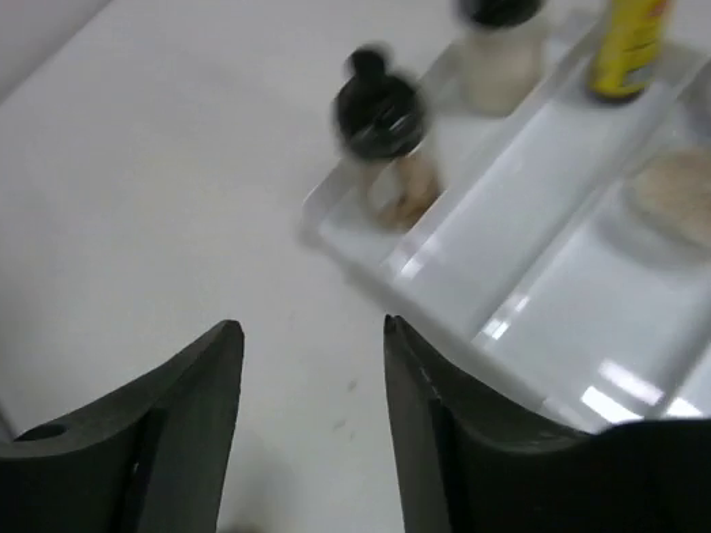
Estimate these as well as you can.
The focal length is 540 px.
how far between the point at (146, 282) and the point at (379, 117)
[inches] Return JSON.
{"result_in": 10.0}

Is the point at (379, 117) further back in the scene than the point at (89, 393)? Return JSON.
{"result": false}

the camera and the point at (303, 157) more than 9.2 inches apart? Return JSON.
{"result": true}

